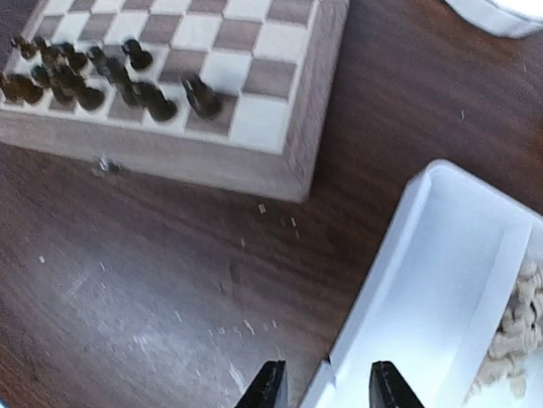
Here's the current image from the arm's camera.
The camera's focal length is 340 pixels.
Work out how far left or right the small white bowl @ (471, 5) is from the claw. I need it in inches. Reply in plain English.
Approximately 4.7 inches to the right.
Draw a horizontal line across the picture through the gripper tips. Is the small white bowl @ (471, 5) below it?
No.
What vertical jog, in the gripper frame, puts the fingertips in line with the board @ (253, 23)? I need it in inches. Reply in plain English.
The up/down move of the end effector in its own frame that lines it up with the board @ (253, 23) is 4.3 inches up.
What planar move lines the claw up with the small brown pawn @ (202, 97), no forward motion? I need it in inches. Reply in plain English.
Move 2.8 inches to the left and 2.6 inches up to align with the small brown pawn @ (202, 97).
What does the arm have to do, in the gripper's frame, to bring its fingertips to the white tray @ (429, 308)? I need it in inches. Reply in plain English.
Using the gripper's own axes, the move from the fingertips to the white tray @ (429, 308) is 2.7 inches to the right, 2.6 inches down and 4.0 inches forward.
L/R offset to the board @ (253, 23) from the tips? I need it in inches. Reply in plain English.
2.0 inches to the left, more or less.
